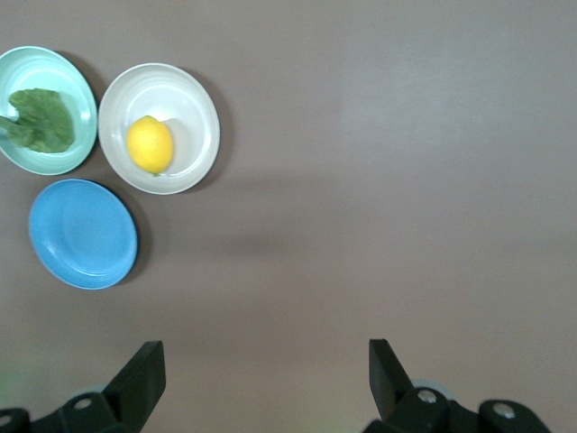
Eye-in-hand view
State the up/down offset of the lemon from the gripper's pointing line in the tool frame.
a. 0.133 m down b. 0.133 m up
b.

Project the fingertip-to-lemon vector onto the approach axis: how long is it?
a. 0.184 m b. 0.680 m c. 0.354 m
c.

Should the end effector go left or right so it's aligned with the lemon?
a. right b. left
b.

